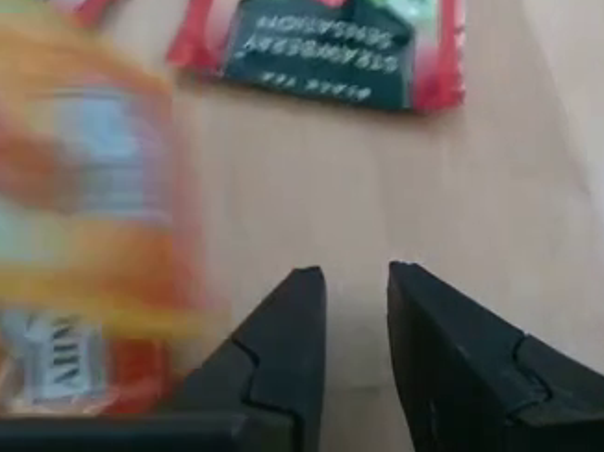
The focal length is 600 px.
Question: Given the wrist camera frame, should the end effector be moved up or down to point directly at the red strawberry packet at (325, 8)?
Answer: Up

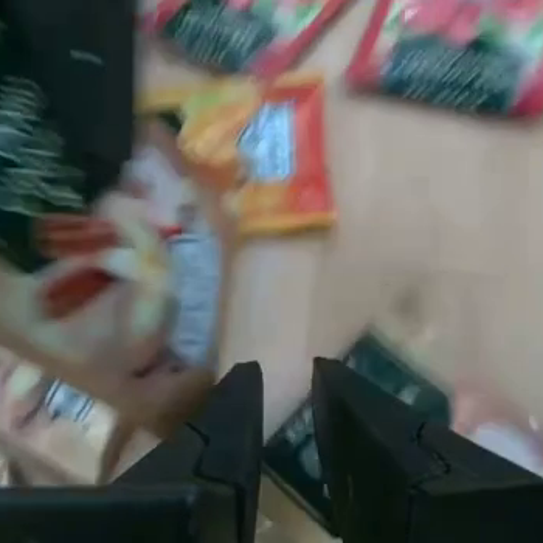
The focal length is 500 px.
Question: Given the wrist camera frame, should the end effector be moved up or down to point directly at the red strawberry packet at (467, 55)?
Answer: Up

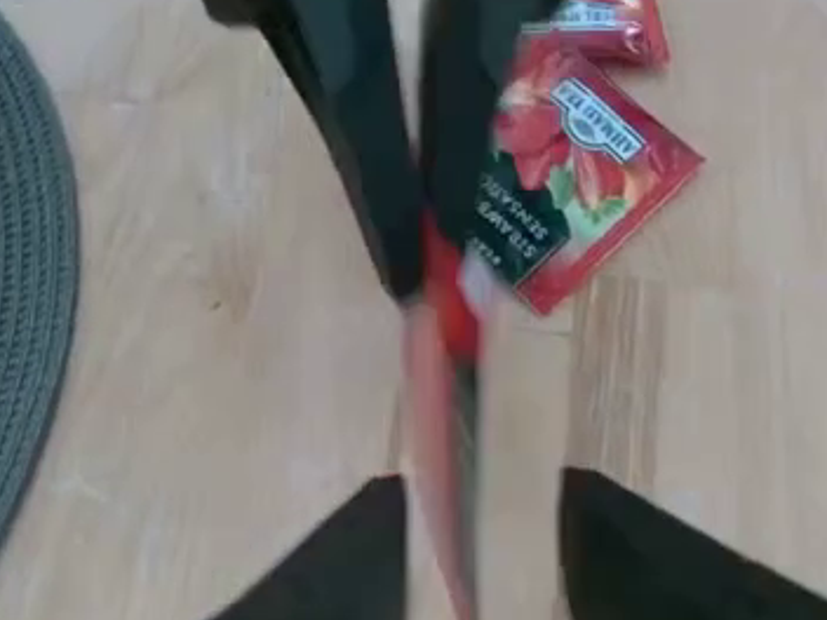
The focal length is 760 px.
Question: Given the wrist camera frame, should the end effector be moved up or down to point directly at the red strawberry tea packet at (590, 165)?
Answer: Up

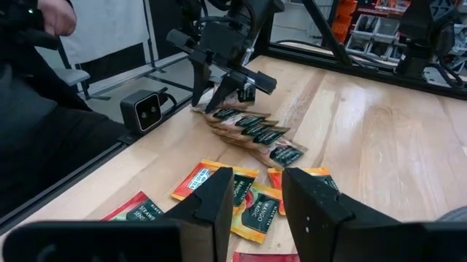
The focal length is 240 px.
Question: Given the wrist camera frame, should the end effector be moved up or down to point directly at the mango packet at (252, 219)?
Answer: Down

